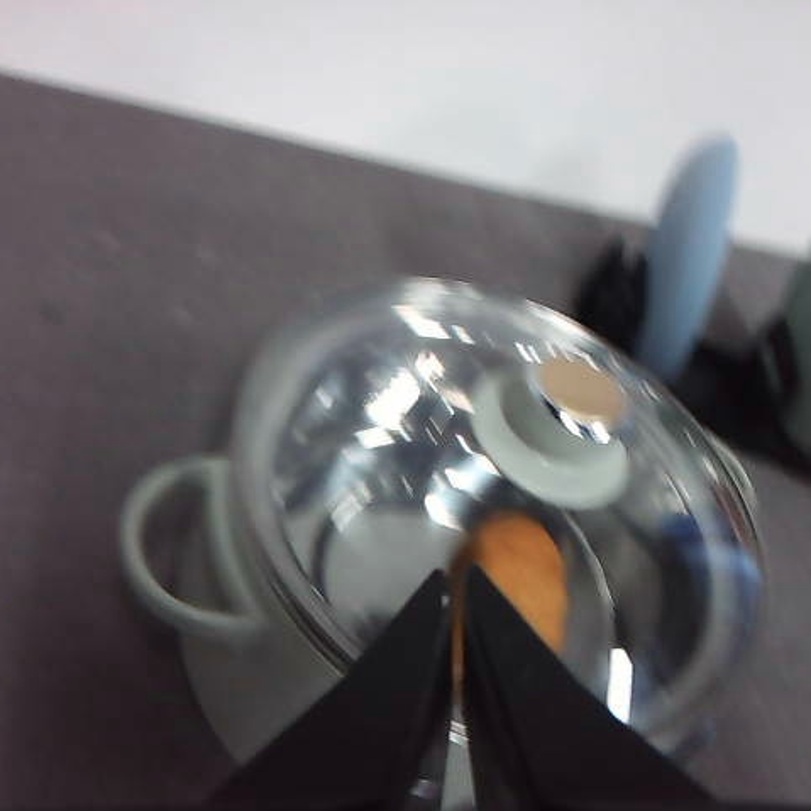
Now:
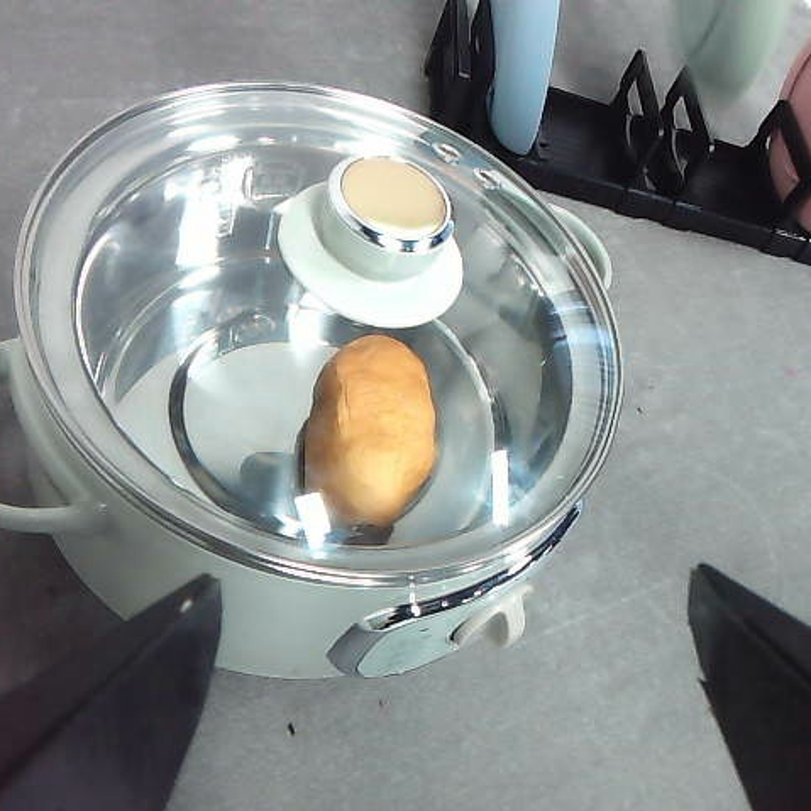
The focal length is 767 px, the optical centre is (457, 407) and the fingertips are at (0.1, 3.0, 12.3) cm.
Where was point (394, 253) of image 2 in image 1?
[574, 434]
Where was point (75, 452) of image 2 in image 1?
[255, 566]
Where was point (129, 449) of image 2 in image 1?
[299, 574]
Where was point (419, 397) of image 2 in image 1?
[553, 581]
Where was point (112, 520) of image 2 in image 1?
[267, 638]
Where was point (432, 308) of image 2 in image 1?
[593, 496]
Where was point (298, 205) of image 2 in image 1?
[489, 387]
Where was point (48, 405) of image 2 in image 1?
[243, 519]
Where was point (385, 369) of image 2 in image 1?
[525, 549]
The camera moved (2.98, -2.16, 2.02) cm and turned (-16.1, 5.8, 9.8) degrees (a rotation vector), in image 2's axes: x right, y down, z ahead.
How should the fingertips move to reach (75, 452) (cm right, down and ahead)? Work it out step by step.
Same point in image 1: (255, 566)
Lens distortion: small
With the camera's turn undone = (255, 566) rotated by (16.1, -5.8, -9.8) degrees = (188, 389)
Parallax in x = 188 − 75 = 113 px
Pixels from centre = 188 − 457 = -269 px
Depth = (focal length × move right − pixels from centre × move ahead) / parallax = (767 × 2.98 − (-269) × 2.02) / 113 = (2285.66 − (-543.38)) / 113 = 2829.04 / 113 = 25.0 cm
Right of the camera = (x − centre x) × depth / focal length = (75 − 457) × 25.0 / 767 = -12.5 cm
Down from the camera = (y − centre y) × depth / focal length = (452 − 407) × 25.0 / 767 = 1.5 cm
Offset = (right, down, depth) − fingertips = (-12.5, 1.5, 25.0) − (0.1, 3.0, 12.3) = (-12.6, -1.5, 12.7) cm
Between the fingers? no
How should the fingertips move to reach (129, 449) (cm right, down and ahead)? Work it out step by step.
Same point in image 1: (299, 574)
Lens distortion: small
With the camera's turn undone = (299, 574) rotated by (16.1, -5.8, -9.8) degrees = (234, 389)
Parallax in x = 234 − 129 = 105 px
Pixels from centre = 234 − 457 = -223 px
Depth = (focal length × move right − pixels from centre × move ahead) / parallax = (767 × 2.98 − (-223) × 2.02) / 105 = (2285.66 − (-450.46)) / 105 = 2736.12 / 105 = 26.1 cm
Right of the camera = (x − centre x) × depth / focal length = (129 − 457) × 26.1 / 767 = -11.2 cm
Down from the camera = (y − centre y) × depth / focal length = (449 − 407) × 26.1 / 767 = 1.4 cm
Offset = (right, down, depth) − fingertips = (-11.2, 1.4, 26.1) − (0.1, 3.0, 12.3) = (-11.3, -1.6, 13.8) cm
Between the fingers? no
